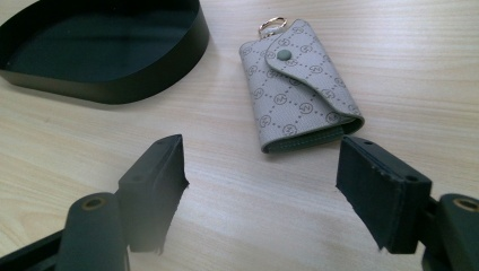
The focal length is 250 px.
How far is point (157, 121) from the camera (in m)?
0.205
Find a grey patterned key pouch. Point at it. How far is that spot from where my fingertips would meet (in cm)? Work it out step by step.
Where the fingertips would meet: pixel (258, 154), depth ~ 11.2 cm
Grey patterned key pouch: pixel (305, 107), depth ~ 15.4 cm
Forward = object depth - fingertip depth = 15.4 - 11.2 = 4.2 cm
Right of the fingertips ~ 3.3 cm
Down from the fingertips ~ -2.6 cm
Distance = sqrt(forward**2 + right**2 + down**2) = sqrt(4.2**2 + 3.3**2 + (-2.6)**2) = 5.9 cm
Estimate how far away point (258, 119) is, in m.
0.164
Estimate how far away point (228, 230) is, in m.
0.144
